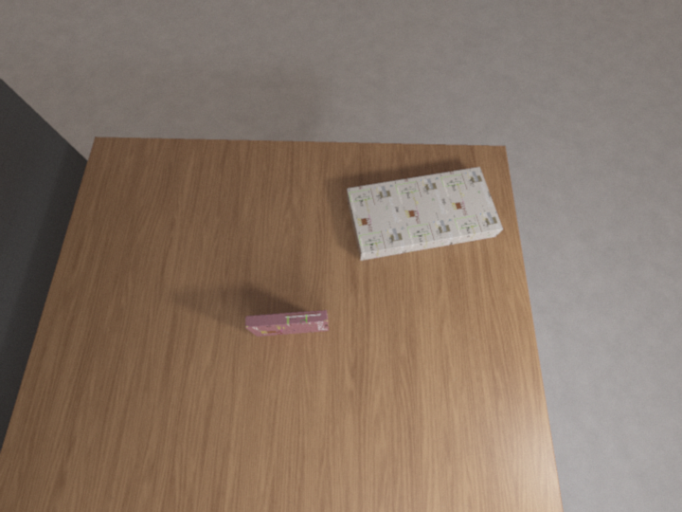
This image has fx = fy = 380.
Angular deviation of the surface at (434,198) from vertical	90°
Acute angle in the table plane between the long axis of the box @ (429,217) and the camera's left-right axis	11°
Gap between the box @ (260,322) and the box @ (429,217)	12 cm
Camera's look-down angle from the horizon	70°
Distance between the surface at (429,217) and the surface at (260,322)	35 cm
